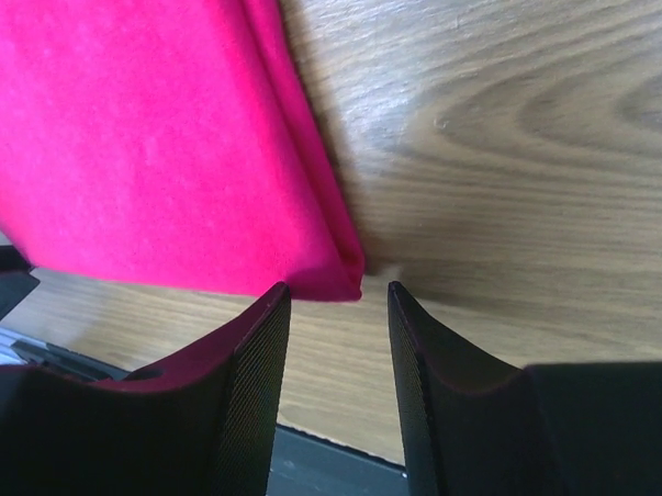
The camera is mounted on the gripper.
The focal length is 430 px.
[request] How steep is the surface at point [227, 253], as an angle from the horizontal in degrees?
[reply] 6 deg
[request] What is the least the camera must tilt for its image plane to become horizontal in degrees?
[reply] 49 deg
